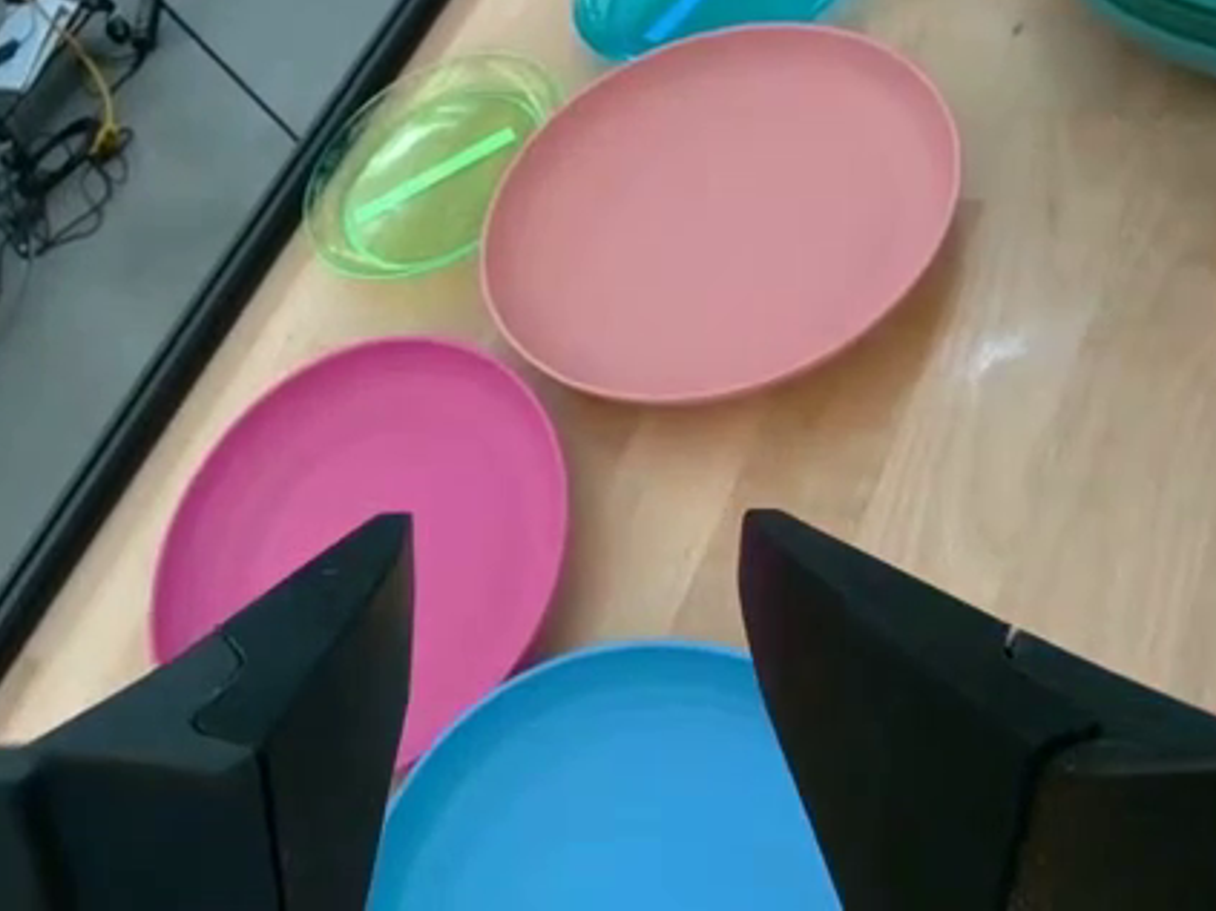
The width of the pink plate located at [722, 208] is 195 millimetres.
